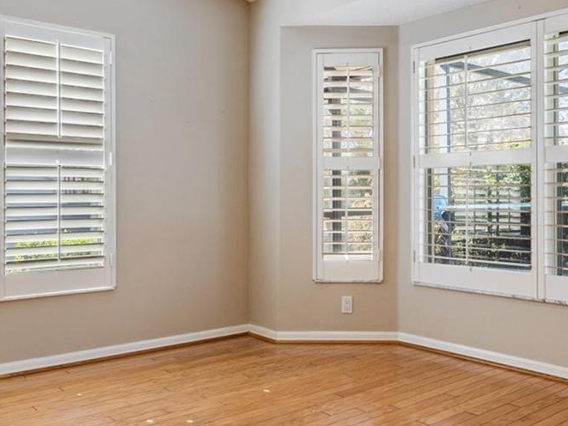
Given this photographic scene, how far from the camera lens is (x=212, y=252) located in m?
5.06

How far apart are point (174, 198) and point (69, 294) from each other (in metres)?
1.02

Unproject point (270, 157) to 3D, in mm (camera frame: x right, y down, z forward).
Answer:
(-87, -437, 5020)

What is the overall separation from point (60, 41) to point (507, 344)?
11.6 feet

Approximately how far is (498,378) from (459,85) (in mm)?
1971

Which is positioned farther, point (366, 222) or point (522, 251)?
point (366, 222)

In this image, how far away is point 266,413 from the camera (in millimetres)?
3317

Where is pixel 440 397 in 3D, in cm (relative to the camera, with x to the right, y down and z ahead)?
(89, 104, 348)

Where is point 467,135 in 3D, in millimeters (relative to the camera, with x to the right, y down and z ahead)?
(1268, -533, 4215)

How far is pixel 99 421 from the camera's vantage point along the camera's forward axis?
3.30m

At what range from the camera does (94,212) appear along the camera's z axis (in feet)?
14.7

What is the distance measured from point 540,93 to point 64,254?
3248mm

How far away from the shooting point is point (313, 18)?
4.64 metres

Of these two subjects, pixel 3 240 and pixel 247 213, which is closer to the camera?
pixel 3 240

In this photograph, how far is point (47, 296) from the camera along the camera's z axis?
429cm

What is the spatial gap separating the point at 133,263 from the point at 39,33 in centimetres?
165

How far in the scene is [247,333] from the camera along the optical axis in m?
5.21

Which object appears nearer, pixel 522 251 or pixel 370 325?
pixel 522 251

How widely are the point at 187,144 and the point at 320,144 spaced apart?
1021mm

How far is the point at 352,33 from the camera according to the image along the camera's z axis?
4.77m

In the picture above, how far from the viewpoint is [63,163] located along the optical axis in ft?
14.2
